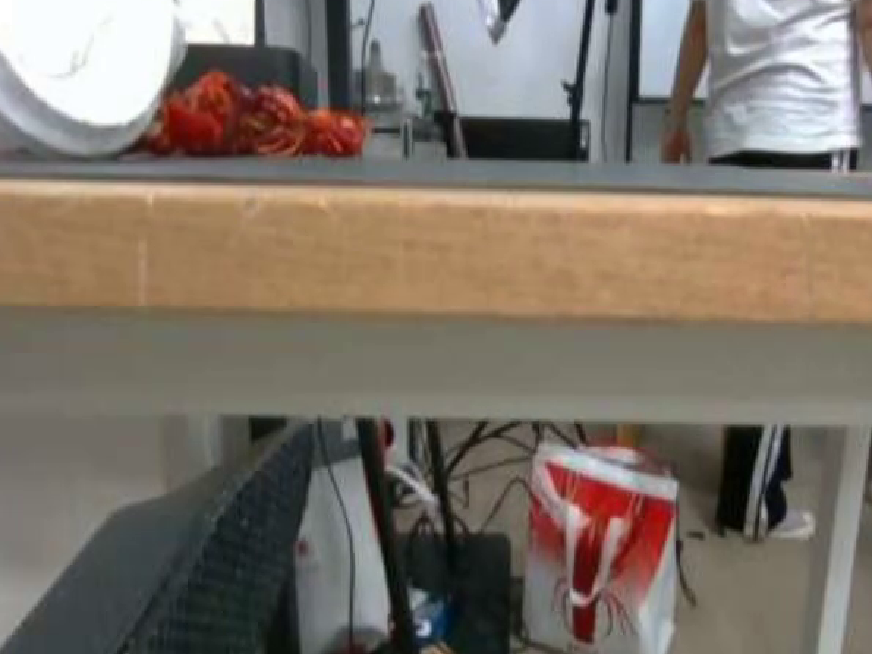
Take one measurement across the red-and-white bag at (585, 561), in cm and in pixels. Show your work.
Actual size ~ 29.2 cm
Edges: (526, 558), (675, 567)
Size in pixels = sqrt((675 - 526)**2 + (567 - 558)**2) = 149 px
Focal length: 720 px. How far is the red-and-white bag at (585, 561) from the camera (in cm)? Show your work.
Depth = focal length * actual size / size in pixels = 720 * 29.2 / 149 = 141.1 cm
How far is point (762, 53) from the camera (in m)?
1.593
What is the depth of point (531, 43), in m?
2.672
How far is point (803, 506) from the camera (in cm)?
200.1
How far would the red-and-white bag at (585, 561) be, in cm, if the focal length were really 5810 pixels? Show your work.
Depth = focal length * actual size / size in pixels = 5810 * 29.2 / 149 = 1138.6 cm
